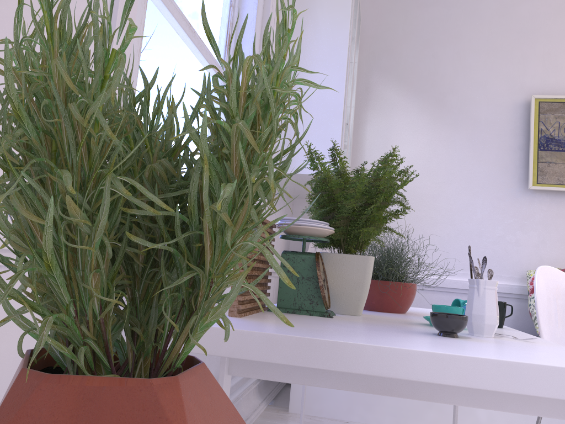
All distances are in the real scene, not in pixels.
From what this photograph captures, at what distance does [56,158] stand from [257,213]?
0.11m

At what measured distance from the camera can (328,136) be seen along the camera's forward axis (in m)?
2.53

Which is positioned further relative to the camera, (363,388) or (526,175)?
(526,175)

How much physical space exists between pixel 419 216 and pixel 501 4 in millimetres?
1594

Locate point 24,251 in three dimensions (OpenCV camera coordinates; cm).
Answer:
(-11, 2, 22)

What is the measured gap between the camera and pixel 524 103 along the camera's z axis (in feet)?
10.8

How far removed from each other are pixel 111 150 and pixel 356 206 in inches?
42.1

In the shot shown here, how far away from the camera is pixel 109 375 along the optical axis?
227mm

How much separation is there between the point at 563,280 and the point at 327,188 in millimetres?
1192

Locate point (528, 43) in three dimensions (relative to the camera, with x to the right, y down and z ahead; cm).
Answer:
(168, -115, 334)

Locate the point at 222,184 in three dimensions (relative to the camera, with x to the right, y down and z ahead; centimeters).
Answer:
(-3, -1, 23)

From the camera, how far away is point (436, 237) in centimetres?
327

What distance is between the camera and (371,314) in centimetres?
151

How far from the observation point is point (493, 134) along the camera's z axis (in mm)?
3296

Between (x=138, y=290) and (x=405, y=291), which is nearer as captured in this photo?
(x=138, y=290)

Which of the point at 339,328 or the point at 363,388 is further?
the point at 339,328

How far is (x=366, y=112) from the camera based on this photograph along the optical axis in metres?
3.47

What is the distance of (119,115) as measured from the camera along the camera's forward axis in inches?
11.0

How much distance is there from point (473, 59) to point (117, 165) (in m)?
3.63

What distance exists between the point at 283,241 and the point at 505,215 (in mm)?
1466

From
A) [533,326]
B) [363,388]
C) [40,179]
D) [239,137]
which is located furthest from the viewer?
[533,326]

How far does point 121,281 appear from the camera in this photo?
0.26 metres

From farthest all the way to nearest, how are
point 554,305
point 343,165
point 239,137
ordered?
point 554,305
point 343,165
point 239,137
